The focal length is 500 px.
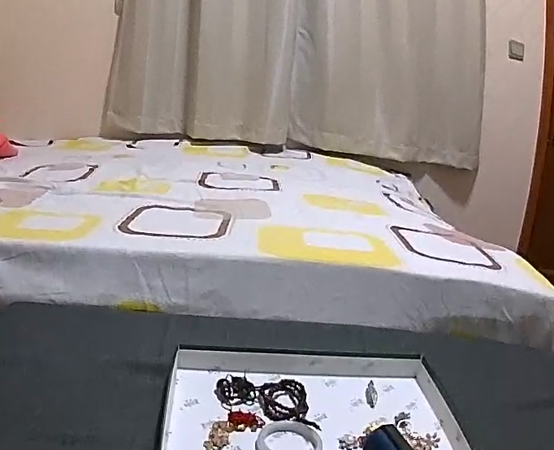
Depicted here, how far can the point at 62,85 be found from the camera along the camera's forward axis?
6.887 feet

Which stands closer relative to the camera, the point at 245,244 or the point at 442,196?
the point at 245,244

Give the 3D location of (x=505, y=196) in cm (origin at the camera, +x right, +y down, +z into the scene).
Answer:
(115.5, -17.4, 233.5)

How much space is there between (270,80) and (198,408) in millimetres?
1726

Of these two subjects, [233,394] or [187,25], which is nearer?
[233,394]

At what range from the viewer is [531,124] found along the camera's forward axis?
2.25 m

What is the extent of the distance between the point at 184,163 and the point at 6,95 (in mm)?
1104

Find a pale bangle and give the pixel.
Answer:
[291,443]

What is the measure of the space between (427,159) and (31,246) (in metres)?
1.80

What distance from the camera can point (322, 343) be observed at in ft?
2.42

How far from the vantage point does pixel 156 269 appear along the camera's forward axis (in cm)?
81.4

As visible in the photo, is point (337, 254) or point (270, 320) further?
point (337, 254)

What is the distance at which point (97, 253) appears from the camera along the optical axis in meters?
0.81

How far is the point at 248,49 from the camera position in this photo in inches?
80.05

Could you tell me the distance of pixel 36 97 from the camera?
6.884ft

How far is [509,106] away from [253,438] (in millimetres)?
2239

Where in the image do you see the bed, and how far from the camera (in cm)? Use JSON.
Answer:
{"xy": [167, 235], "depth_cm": 92.1}

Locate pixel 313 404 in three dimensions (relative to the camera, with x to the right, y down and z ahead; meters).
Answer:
(0.048, 0.207, 0.564)

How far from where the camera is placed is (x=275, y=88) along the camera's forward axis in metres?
2.06
